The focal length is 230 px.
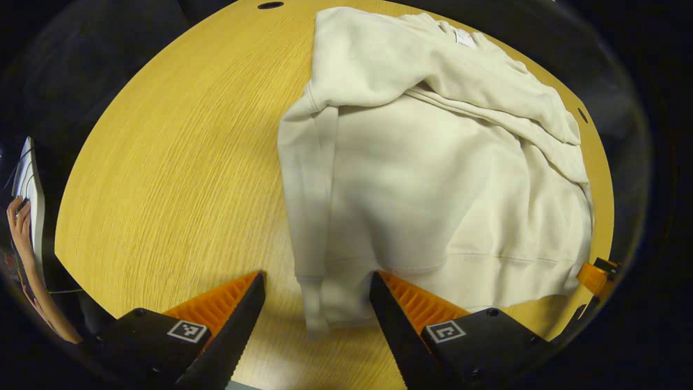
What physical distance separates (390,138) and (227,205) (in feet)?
0.470

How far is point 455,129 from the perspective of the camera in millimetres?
183

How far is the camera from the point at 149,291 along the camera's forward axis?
0.420ft

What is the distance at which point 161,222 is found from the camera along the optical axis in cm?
14.7

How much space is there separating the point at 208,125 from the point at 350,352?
266 mm

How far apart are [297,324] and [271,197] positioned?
0.118 m

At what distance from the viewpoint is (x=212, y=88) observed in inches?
7.31

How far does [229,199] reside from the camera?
0.528 feet

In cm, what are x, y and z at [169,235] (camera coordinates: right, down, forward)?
(-15.2, 4.2, 14.6)

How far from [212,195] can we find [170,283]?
102 millimetres

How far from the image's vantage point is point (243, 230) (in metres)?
0.157

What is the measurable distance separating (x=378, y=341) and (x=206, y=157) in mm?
234

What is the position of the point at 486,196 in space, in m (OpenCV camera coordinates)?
(0.123, 0.002, 0.168)

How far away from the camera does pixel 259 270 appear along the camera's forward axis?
5.94 inches

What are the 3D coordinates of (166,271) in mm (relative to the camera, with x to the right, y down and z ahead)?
(-155, 80, 137)

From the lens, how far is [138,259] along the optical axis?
13.3 cm

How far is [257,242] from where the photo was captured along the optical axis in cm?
15.6

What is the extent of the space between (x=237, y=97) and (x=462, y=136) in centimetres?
22.3
